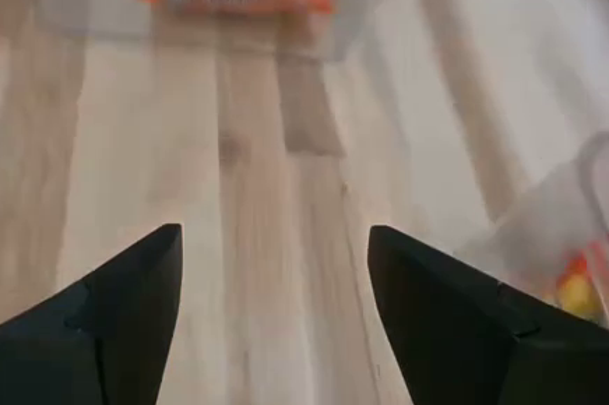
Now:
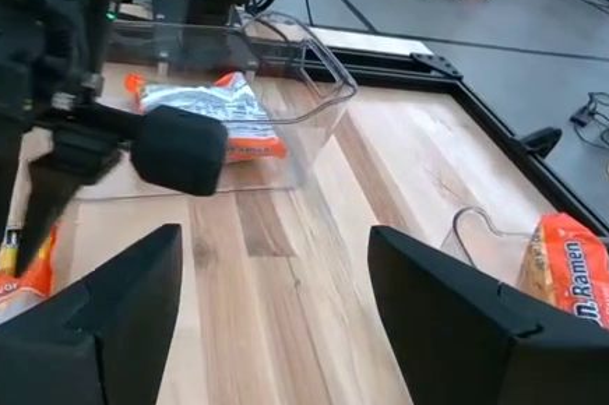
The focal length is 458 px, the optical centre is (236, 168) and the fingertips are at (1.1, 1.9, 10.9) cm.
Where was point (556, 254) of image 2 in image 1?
out of view
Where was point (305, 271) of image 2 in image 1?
[354, 176]
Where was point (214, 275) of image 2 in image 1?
[242, 177]
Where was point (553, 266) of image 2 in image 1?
out of view
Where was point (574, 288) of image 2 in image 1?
out of view
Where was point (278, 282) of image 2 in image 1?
[320, 190]
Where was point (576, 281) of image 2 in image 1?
out of view
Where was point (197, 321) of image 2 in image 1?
[219, 236]
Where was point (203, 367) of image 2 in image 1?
[222, 291]
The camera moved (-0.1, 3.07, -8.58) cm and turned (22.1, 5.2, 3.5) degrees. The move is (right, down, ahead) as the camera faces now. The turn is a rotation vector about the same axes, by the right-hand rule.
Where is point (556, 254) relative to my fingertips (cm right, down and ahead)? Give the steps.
Same point in image 1: out of view, so can't triangulate
Estimated depth ≈ 24.2 cm
Right of the camera ≈ 17.1 cm
Down from the camera ≈ 4.6 cm
From the fingertips = (right, down, depth) - fingertips = (17.1, 4.6, 24.2) - (1.1, 1.9, 10.9) = (16.0, 2.7, 13.3) cm
Between the fingers? no
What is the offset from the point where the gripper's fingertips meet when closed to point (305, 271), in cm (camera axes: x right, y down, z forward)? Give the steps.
Same point in image 1: (354, 176)
Lens distortion: small
Without the rotation = (354, 176) rotated by (-22.1, -5.2, -3.5) degrees = (324, 354)
Disparity in y = 354 - 271 = 83 px
Pixels from centre = 354 - 168 = 186 px
Depth = (focal length * move down - pixels from centre * move ahead) / disparity = (458 * 3.07 - 186 * (-8.58)) / 83 = (1406.06 - (-1595.88)) / 83 = 3001.94 / 83 = 36.2 cm
Right of the camera = (x - centre x) * depth / focal length = (305 - 236) * 36.2 / 458 = 5.5 cm
Down from the camera = (y - centre y) * depth / focal length = (271 - 168) * 36.2 / 458 = 8.1 cm
From the fingertips = (right, down, depth) - fingertips = (5.5, 8.1, 36.2) - (1.1, 1.9, 10.9) = (4.4, 6.2, 25.3) cm
Between the fingers? no
